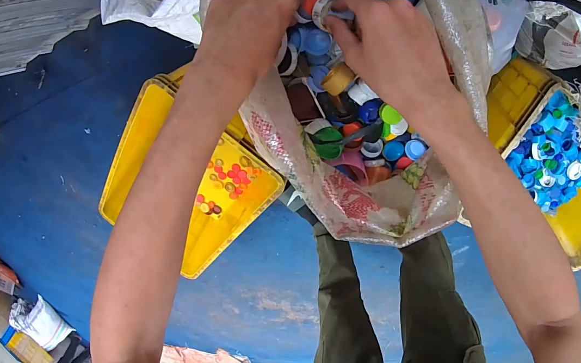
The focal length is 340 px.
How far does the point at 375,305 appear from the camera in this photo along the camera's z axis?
1593mm

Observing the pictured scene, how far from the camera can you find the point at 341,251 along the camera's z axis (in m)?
0.985

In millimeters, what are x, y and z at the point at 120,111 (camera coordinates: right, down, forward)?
(-649, -257, 1125)

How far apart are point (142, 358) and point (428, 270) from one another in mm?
502

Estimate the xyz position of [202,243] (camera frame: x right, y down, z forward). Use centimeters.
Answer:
(-34.6, 23.8, 125.6)

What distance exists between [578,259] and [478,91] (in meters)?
1.001

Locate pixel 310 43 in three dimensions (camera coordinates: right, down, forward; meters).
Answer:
(0.021, -0.166, 0.378)

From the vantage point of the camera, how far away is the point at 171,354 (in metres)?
2.563

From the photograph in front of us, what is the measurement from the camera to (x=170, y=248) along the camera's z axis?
9.83 inches

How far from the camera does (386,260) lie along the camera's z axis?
133.0 centimetres

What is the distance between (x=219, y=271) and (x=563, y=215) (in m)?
1.571

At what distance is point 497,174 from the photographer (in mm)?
239

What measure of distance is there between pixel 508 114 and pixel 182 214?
0.739 metres

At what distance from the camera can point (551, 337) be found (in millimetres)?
212

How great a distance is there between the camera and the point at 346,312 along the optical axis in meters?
0.731

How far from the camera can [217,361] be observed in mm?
2397

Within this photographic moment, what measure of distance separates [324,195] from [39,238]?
8.544 feet
